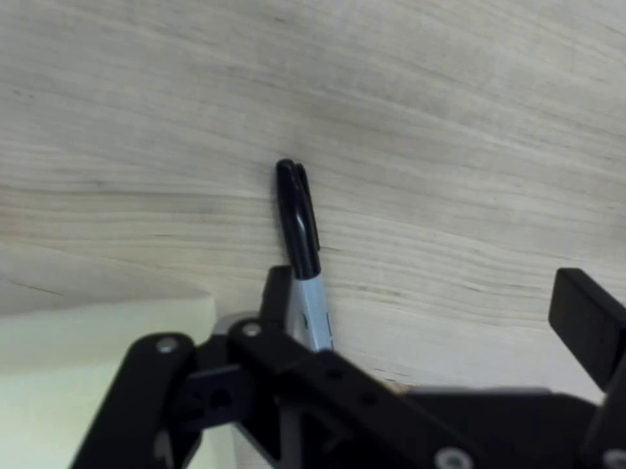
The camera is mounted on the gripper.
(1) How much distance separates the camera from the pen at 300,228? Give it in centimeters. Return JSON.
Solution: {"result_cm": 19.2}
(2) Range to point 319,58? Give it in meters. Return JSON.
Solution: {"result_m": 0.179}
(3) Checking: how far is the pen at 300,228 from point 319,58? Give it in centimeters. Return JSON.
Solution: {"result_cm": 6.5}
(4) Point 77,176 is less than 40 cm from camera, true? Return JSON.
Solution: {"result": true}
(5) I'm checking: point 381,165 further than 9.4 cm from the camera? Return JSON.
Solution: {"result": true}
